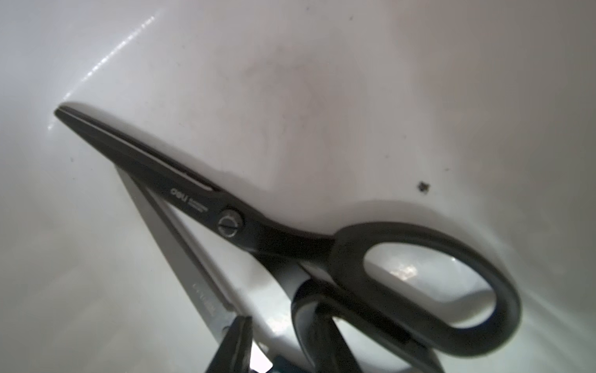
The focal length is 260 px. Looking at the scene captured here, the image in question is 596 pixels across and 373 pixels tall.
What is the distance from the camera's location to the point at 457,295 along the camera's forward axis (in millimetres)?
106

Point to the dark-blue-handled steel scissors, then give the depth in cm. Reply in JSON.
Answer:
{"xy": [171, 247], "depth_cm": 10.7}

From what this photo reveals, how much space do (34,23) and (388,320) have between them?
0.545 ft

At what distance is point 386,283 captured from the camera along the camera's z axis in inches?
4.18

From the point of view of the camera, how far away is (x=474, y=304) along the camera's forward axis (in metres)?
0.106

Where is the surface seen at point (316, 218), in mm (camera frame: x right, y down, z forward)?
(7, 11, 102)

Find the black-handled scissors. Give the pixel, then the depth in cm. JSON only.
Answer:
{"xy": [229, 226], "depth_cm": 9.7}

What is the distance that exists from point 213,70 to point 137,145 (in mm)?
40

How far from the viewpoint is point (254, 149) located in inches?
3.79

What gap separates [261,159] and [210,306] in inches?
2.48

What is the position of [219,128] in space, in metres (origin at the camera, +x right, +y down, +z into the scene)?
(-0.029, -0.020, 0.095)

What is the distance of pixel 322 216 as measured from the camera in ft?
0.335

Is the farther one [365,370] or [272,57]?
[365,370]

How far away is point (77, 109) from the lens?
0.312ft

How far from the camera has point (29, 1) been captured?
3.35 inches

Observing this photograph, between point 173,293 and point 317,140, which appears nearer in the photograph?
point 317,140

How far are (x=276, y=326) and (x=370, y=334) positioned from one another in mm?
38

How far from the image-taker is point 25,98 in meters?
0.095
